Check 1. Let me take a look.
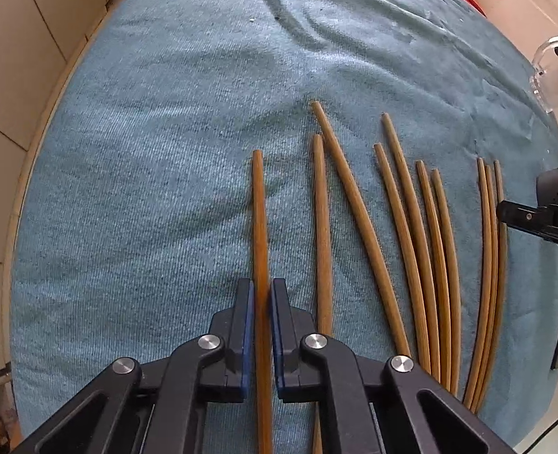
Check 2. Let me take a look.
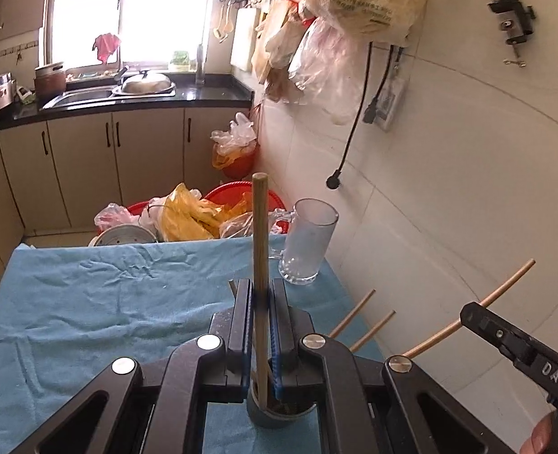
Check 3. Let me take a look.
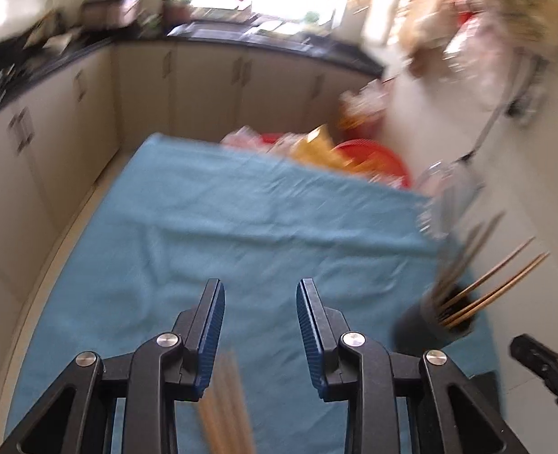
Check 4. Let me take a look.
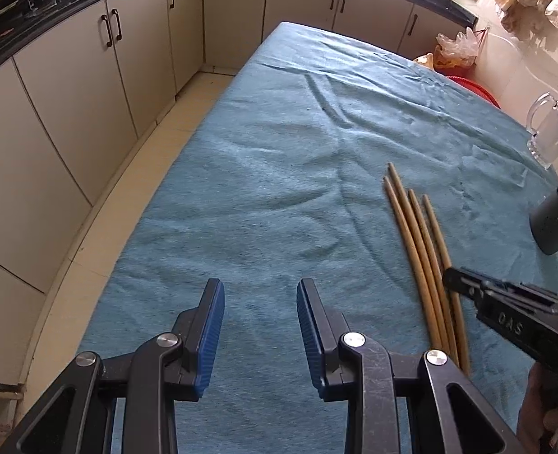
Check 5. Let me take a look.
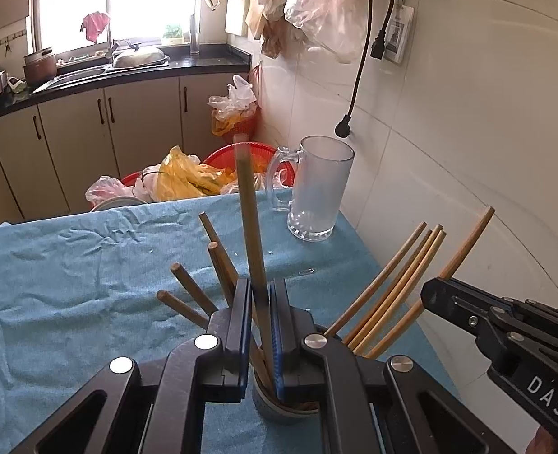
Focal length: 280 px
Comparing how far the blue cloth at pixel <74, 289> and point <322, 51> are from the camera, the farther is point <322, 51>.
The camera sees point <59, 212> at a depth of 1.255 meters.
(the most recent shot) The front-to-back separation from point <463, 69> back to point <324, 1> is 0.129 meters.
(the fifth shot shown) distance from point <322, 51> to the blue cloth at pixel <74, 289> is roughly 0.760 meters
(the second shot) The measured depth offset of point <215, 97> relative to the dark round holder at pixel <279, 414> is 1.018 meters.
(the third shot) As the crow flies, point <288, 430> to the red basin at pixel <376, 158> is 0.909 meters.
